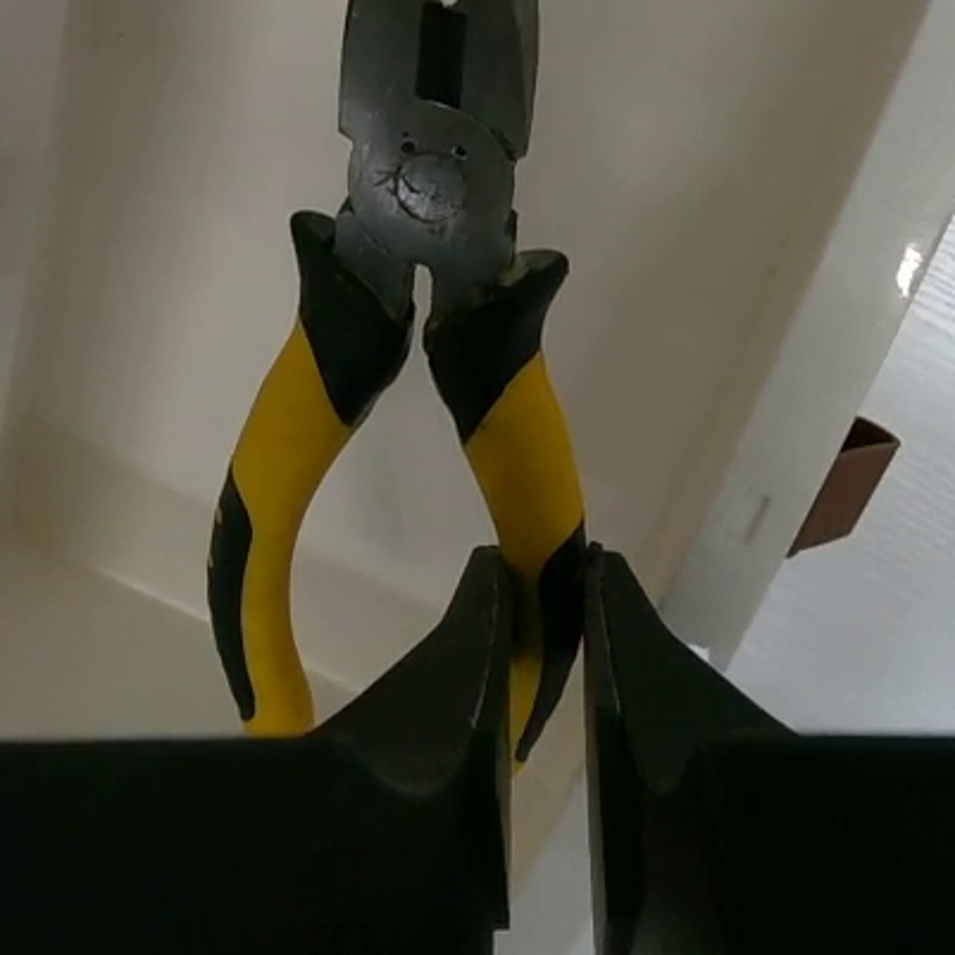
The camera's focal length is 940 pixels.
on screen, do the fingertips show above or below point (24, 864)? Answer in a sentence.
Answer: The fingertips appear above point (24, 864) in the photo.
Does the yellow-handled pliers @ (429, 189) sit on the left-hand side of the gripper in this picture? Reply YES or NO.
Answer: YES
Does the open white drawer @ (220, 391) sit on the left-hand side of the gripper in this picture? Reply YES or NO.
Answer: YES
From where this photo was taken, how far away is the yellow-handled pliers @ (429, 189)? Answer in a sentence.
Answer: The scene depth at the yellow-handled pliers @ (429, 189) is 10.1 centimetres.
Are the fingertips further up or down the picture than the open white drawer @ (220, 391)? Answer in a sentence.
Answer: In the picture, the fingertips appear further down.
